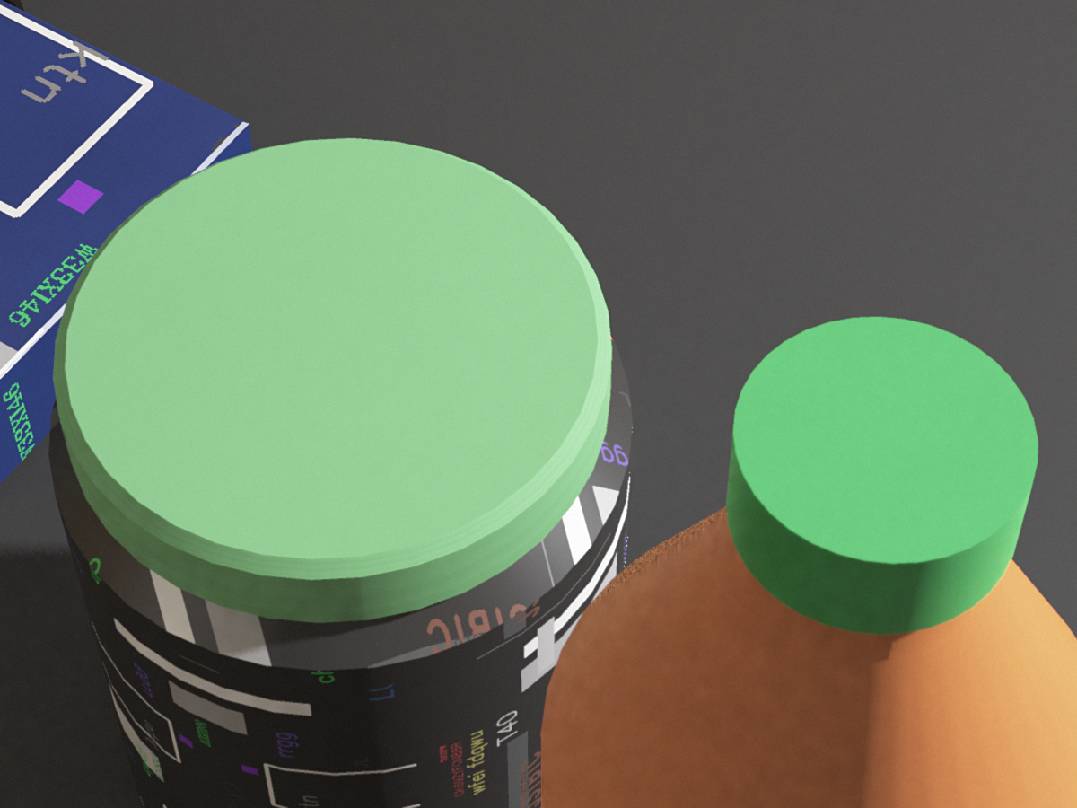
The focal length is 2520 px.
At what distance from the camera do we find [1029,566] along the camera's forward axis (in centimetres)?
48.2

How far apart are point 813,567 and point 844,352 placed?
0.024 m

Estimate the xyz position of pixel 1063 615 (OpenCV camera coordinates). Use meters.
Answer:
(0.099, 0.040, 0.476)

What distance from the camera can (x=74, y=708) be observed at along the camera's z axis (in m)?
0.465

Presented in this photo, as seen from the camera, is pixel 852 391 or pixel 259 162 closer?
pixel 852 391

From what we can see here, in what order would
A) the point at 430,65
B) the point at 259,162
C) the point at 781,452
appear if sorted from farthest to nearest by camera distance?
the point at 430,65, the point at 259,162, the point at 781,452

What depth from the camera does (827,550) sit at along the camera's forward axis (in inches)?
9.49

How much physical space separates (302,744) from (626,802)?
99 millimetres

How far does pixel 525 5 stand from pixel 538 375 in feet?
0.762

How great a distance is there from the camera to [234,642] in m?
0.353

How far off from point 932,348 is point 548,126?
0.994 ft

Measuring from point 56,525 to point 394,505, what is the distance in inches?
6.40

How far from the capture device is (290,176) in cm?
38.0

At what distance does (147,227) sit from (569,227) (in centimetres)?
17.2

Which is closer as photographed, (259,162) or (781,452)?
(781,452)

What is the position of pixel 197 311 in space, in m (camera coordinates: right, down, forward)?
(-0.049, -0.013, 0.364)

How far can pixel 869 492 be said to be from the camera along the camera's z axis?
24.5cm

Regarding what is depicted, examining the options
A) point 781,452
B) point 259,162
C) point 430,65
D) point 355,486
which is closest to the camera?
point 781,452

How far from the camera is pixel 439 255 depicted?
0.371 meters

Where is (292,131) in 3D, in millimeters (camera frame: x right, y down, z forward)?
(-54, -59, 550)

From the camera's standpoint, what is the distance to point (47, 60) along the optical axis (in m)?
0.525

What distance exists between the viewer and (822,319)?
519mm

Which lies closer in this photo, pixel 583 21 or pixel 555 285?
pixel 555 285
